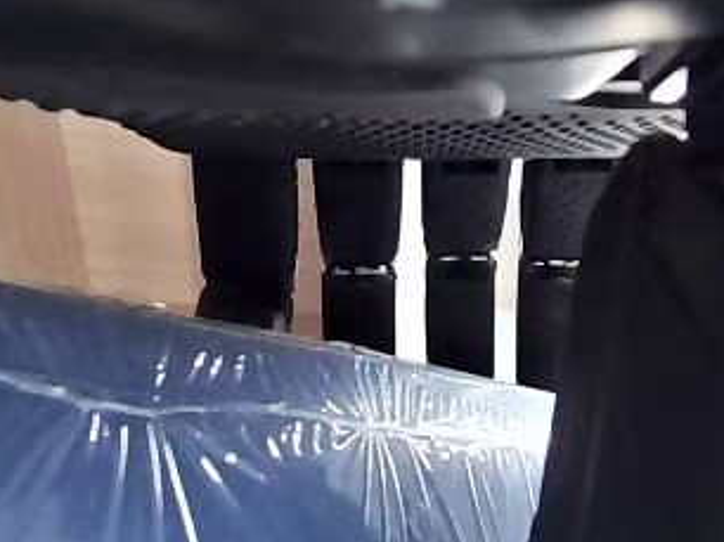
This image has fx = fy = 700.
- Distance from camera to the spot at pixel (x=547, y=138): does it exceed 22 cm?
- No
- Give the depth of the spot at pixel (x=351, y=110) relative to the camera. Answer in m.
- Roughly 0.064 m.
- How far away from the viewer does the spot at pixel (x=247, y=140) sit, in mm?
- 111 mm, roughly.
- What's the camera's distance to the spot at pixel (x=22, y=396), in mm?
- Roughly 71 mm from the viewpoint.
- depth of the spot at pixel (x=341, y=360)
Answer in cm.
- That's 9.7 cm.
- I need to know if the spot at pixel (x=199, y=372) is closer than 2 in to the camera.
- No
